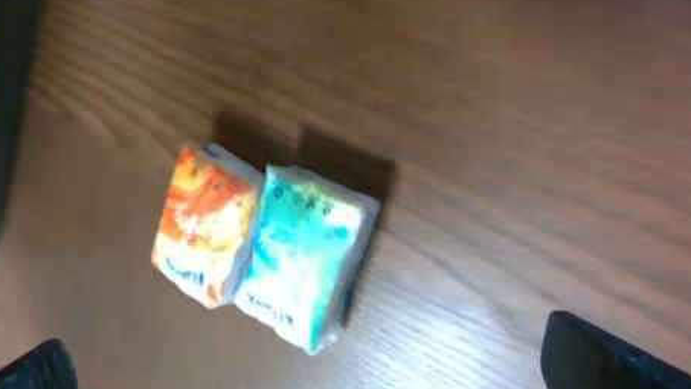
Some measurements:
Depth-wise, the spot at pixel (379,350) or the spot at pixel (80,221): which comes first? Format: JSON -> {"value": "spot at pixel (379,350)"}
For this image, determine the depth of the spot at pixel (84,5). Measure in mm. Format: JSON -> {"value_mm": 306}
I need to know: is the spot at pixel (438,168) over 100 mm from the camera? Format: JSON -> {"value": true}
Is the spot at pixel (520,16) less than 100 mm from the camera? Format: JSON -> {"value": false}
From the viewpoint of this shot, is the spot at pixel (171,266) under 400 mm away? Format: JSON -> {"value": true}
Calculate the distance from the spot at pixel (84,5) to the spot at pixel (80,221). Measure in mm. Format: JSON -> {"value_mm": 148}
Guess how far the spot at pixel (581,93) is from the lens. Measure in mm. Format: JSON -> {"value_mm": 194}
